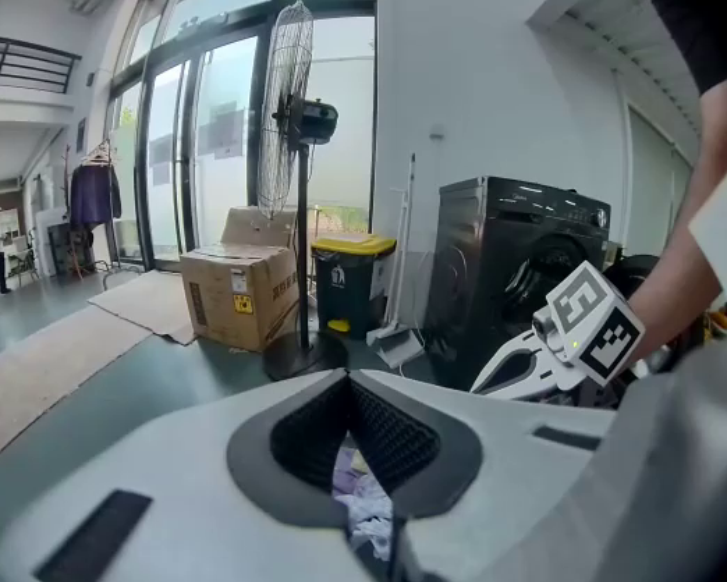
Relative to the camera, the point at (332, 386) sits at a depth of 9.9 centimetres.
Relative to the camera, the point at (468, 135) sits at a depth of 101.9 centimetres.
Relative to the camera, the point at (444, 348) sits at a depth of 84.9 centimetres.
Relative to the camera, the point at (379, 138) sits at a depth of 104.8 centimetres.
Relative to the camera, the point at (393, 213) sits at a depth of 121.7 centimetres.
Relative to the camera, the point at (205, 222) sits at a depth of 157.4 centimetres.
